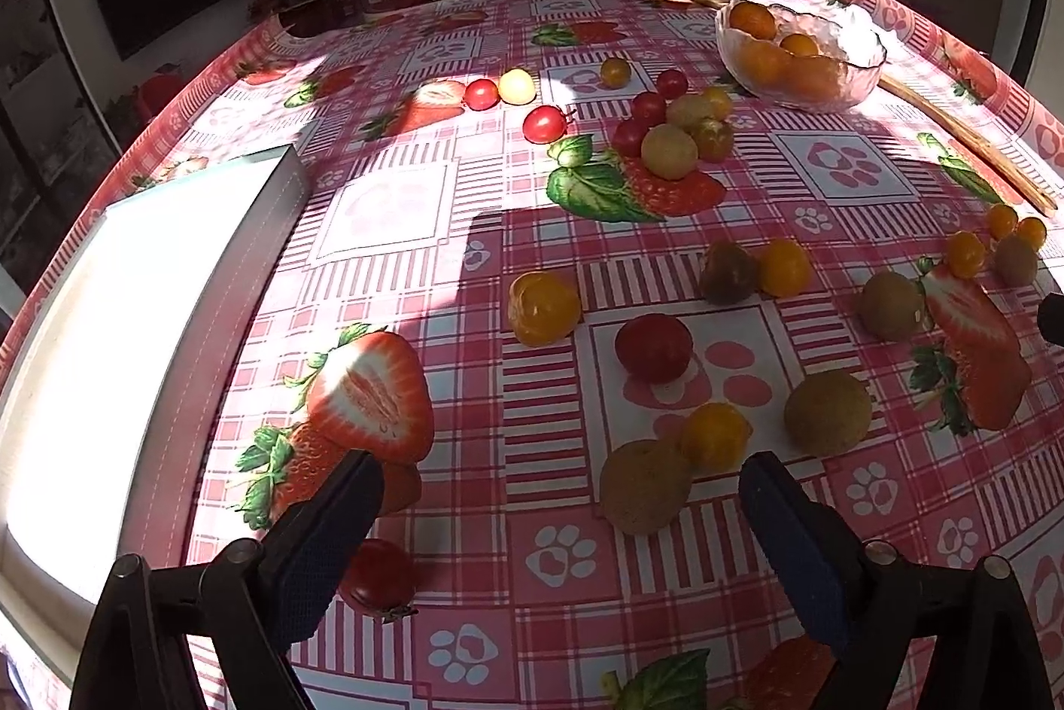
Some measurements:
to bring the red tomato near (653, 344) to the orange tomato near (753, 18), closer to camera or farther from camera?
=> farther
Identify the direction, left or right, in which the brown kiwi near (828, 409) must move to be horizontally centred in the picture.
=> left
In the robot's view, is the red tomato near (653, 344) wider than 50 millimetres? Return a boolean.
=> false
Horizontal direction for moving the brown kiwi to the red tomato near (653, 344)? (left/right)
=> left
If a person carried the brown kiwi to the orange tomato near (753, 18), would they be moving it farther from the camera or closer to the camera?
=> farther
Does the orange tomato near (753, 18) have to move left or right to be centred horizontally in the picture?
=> left
